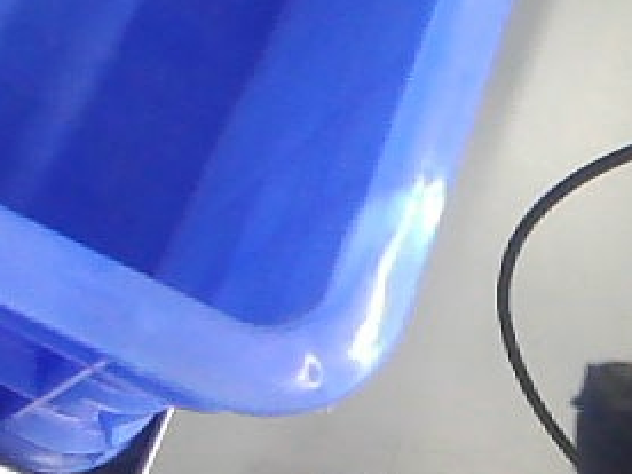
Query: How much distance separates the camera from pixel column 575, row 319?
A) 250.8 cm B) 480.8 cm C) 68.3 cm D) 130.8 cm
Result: D) 130.8 cm
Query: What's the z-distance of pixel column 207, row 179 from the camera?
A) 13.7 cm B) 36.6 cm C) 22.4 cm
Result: B) 36.6 cm
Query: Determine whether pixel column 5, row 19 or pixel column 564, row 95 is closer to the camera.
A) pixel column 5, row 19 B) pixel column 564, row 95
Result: A) pixel column 5, row 19
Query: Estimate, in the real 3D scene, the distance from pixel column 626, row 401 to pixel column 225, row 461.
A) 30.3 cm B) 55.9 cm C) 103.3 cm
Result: C) 103.3 cm
